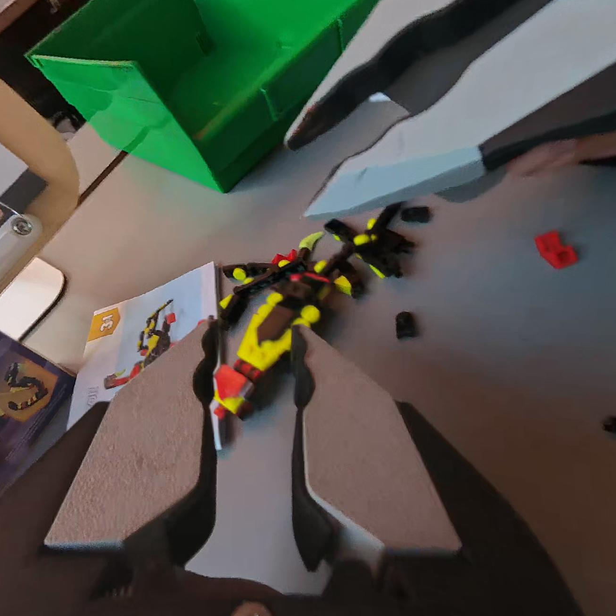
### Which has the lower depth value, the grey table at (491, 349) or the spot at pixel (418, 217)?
grey table at (491, 349)

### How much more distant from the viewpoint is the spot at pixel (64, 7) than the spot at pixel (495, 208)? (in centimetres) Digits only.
129.4

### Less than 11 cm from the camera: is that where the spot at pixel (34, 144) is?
No.

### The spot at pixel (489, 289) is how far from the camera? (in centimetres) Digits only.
19.3

